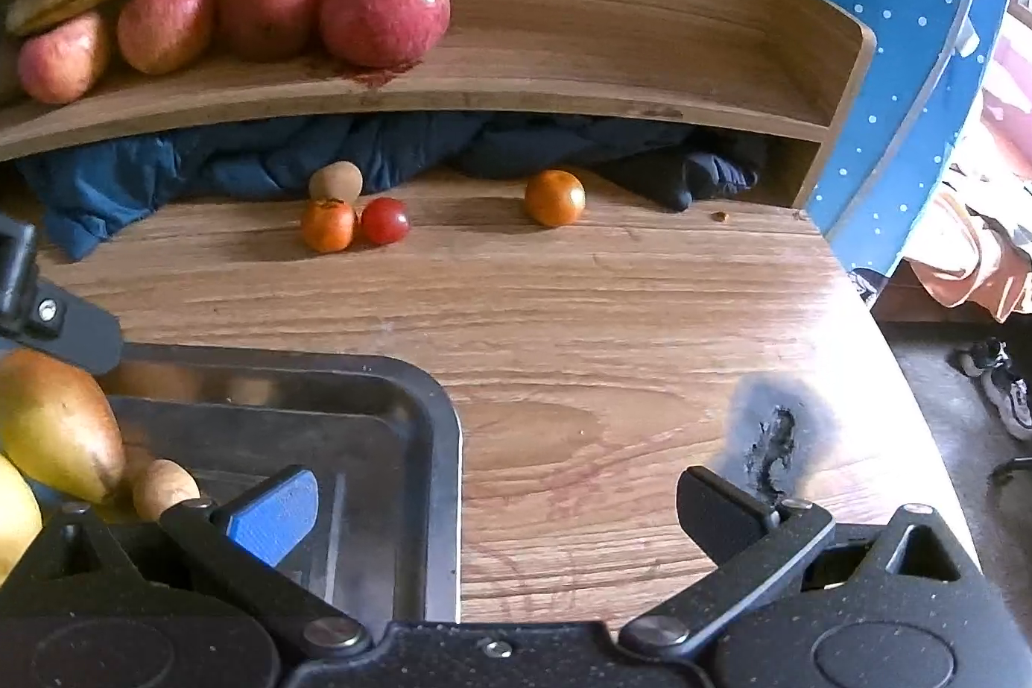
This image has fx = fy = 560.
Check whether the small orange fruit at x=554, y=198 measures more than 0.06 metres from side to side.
nope
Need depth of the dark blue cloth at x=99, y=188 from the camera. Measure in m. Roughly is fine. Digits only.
0.26
